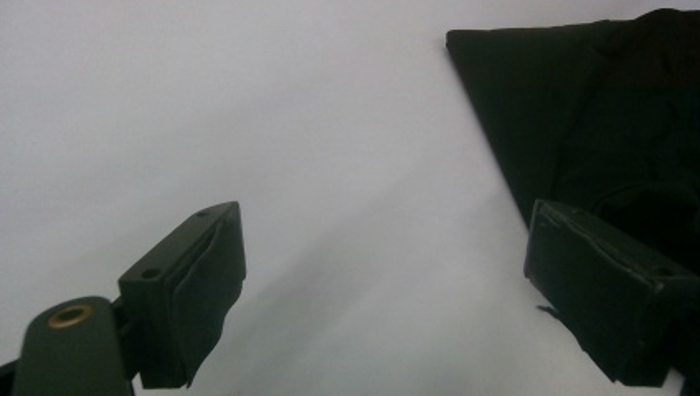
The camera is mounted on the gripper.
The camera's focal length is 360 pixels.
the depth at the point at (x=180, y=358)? Approximately 6 centimeters
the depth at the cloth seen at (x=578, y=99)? Approximately 21 centimeters
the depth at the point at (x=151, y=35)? Approximately 19 centimeters
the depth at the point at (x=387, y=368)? Approximately 13 centimeters
